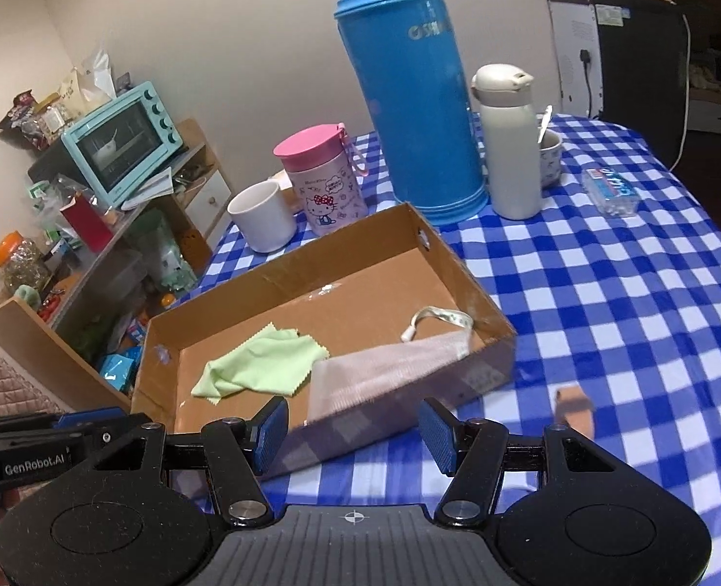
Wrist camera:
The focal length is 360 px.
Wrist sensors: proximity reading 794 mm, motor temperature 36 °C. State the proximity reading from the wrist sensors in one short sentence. The proximity reading is 794 mm.
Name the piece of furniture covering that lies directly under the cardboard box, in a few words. a blue and white checked tablecloth
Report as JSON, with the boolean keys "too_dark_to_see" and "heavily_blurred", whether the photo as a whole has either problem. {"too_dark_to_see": false, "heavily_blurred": false}
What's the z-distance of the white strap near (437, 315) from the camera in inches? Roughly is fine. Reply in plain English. It's roughly 13 inches from the lens.
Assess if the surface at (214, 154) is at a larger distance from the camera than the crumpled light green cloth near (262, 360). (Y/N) Y
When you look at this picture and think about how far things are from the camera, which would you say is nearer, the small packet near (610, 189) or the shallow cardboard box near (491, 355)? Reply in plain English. The shallow cardboard box is closer to the camera.
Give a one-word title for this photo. Tabletop
